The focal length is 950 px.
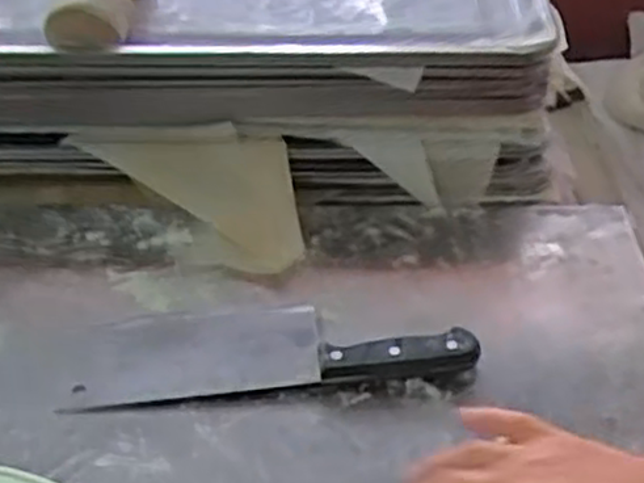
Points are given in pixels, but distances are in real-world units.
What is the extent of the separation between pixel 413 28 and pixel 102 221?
31.2cm

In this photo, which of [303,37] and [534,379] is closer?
[534,379]

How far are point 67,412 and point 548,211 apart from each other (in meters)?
0.413

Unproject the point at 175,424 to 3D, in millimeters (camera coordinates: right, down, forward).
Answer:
(-94, 118, 621)

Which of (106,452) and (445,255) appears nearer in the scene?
(106,452)

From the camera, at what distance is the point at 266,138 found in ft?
2.718

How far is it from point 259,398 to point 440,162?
29.1 cm

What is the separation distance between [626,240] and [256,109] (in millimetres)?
331

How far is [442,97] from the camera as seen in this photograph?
2.616 feet

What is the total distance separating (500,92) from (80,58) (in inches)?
13.75

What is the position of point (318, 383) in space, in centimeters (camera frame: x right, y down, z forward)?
(-0.2, 9.6, 64.1)

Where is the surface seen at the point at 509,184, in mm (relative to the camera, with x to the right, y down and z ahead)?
(167, -51, 833)

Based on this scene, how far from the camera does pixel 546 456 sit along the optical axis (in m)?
0.513

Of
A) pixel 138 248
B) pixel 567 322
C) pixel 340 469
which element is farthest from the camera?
pixel 138 248

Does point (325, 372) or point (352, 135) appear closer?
point (325, 372)

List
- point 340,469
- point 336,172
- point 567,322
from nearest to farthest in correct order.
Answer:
point 340,469, point 567,322, point 336,172

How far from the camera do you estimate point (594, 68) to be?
1972mm

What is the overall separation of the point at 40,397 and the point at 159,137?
271 millimetres

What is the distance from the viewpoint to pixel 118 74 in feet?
2.630

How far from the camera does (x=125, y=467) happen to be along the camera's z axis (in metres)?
0.599

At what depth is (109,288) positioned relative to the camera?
28.19 inches

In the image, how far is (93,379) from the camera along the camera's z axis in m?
0.649

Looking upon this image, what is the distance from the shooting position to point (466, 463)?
0.532m
